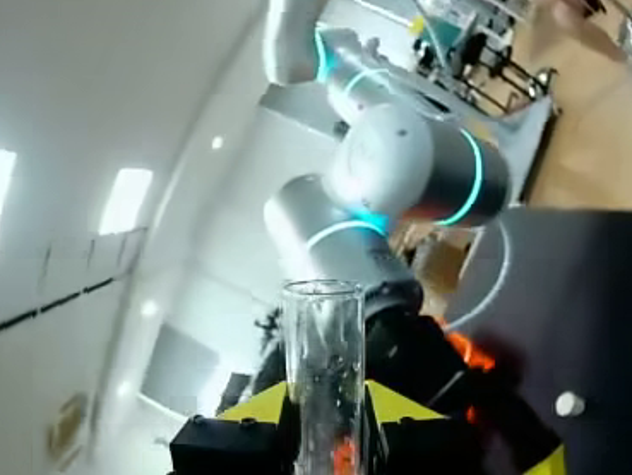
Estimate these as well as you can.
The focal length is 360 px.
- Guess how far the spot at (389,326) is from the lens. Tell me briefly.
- Roughly 25.0 centimeters.
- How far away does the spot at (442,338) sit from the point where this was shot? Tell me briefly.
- Roughly 25.3 centimeters from the viewpoint.
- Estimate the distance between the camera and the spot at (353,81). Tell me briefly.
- Approximately 47.9 centimeters.
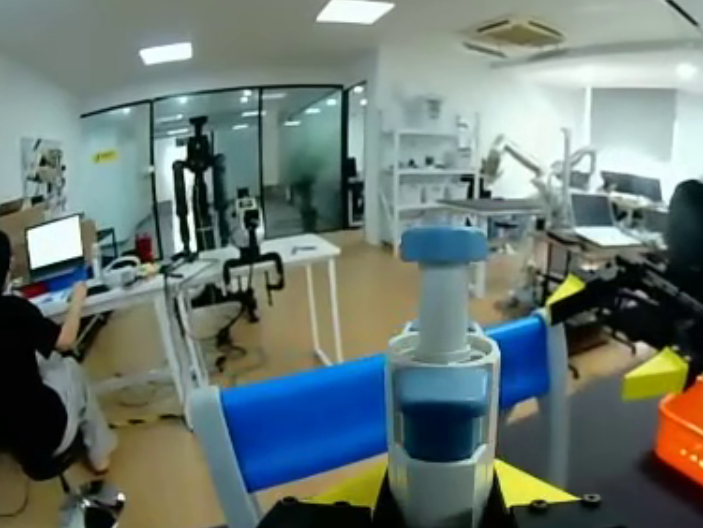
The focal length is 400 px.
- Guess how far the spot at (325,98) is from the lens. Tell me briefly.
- Roughly 566.3 centimeters.
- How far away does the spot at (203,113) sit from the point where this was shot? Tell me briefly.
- Roughly 513.0 centimeters from the viewpoint.
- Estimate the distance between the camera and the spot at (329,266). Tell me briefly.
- Approximately 185.4 centimeters.
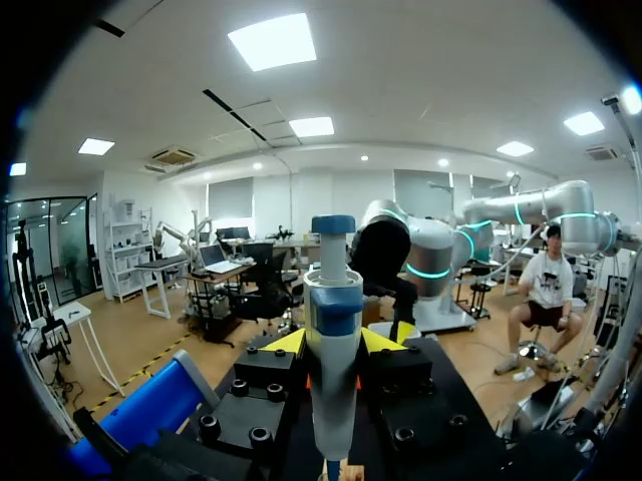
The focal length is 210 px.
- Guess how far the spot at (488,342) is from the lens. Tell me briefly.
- Roughly 160.7 centimeters.
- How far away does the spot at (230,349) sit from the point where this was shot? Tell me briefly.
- Roughly 177.0 centimeters from the viewpoint.
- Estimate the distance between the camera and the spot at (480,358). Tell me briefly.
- Approximately 140.4 centimeters.
